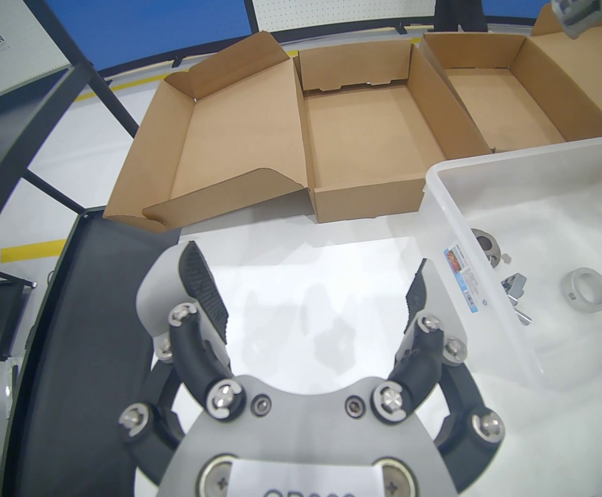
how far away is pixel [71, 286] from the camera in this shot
approximately 50.9 centimeters
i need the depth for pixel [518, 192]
approximately 25.7 centimeters
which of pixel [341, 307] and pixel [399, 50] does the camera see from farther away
pixel [399, 50]
